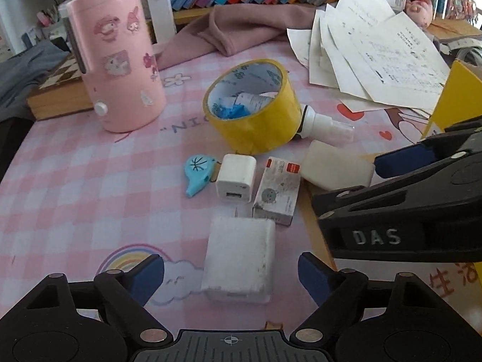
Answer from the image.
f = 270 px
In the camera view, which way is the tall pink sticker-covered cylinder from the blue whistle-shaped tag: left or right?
Left

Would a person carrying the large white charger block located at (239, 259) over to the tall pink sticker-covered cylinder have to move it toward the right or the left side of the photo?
Left

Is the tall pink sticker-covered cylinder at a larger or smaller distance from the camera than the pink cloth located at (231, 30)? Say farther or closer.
Closer

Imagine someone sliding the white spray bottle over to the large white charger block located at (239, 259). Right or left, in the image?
Left

